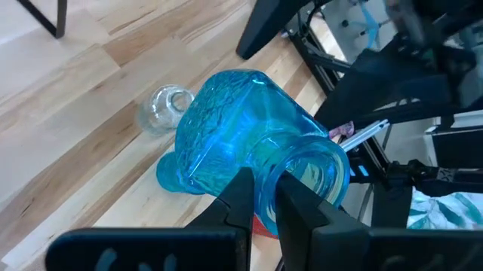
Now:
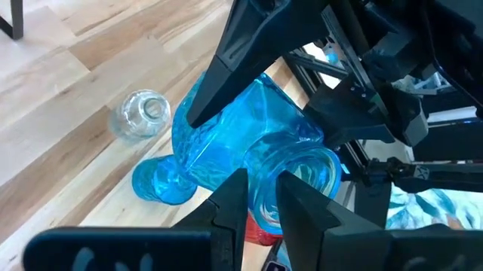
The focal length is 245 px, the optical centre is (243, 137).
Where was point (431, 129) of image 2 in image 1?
[456, 134]
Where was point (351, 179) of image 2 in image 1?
[369, 181]
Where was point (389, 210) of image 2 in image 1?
[410, 217]
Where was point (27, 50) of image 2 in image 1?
[67, 48]
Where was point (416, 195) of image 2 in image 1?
[440, 202]
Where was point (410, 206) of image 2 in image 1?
[433, 214]
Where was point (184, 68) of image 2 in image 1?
[206, 67]
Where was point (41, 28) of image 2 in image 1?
[80, 28]
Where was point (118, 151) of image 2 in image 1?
[145, 143]
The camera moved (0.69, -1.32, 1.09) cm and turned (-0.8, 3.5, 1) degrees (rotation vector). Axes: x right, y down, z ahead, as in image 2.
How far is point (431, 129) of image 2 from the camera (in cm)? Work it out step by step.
In image 1: (456, 134)
Lens distortion: small
Without the rotation = (456, 134) rotated by (0.8, -3.5, -1) degrees = (431, 127)
Disparity in y = 127 - 129 = -2 px, too small to triangulate
Depth by eye ≈ 338.6 cm
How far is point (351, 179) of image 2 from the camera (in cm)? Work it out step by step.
In image 1: (369, 181)
Lens distortion: small
Without the rotation = (369, 181) rotated by (0.8, -3.5, -1) degrees = (351, 174)
Disparity in y = 174 - 179 = -5 px, too small to triangulate
Depth by eye ≈ 80.1 cm
